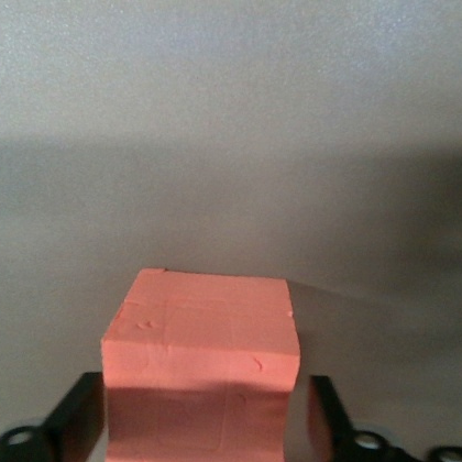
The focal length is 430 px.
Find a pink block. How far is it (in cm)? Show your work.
Pixel: (201, 347)
Opposite edges: (104, 375), (289, 391)
Size in the image = sqrt((289 - 104)^2 + (391 - 375)^2) = 186 px
Actual size ≈ 5.6 cm
Depth = focal length * actual size / size in the image = 430 * 5.6 / 186 = 12.9 cm
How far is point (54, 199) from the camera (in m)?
0.174
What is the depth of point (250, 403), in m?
0.130
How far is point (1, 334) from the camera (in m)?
0.196
